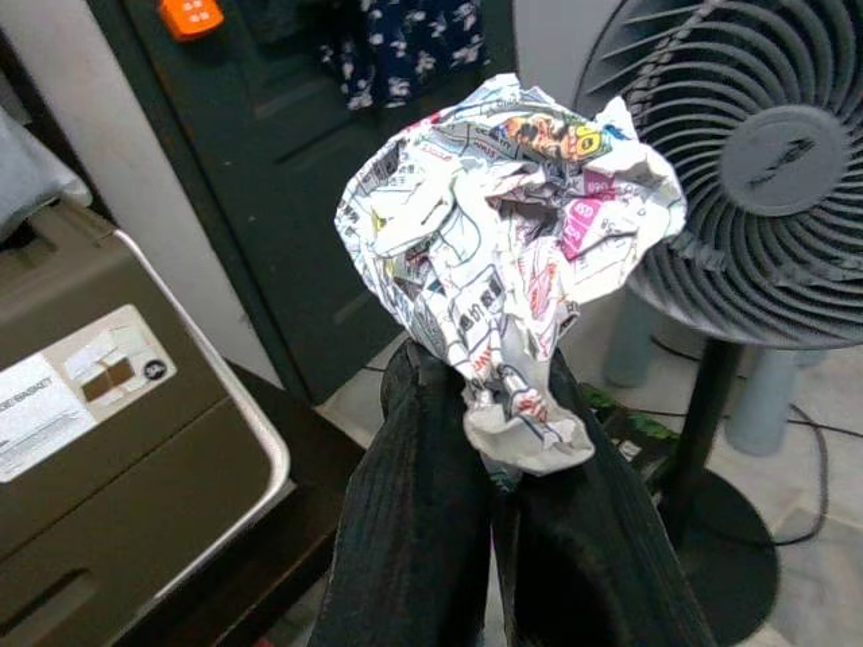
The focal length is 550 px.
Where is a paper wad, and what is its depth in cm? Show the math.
Position in the image: (507, 209)
Endpoints: (421, 343), (674, 176)
Apparent span = sqrt((674 - 421)^2 + (343 - 176)^2) = 303 px
Actual span: about 4.3 cm
Depth = focal length * actual span / apparent span = 550 * 4.3 / 303 = 7.8 cm
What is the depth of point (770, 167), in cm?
31.6
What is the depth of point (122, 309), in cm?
30.1
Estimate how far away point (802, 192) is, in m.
0.312
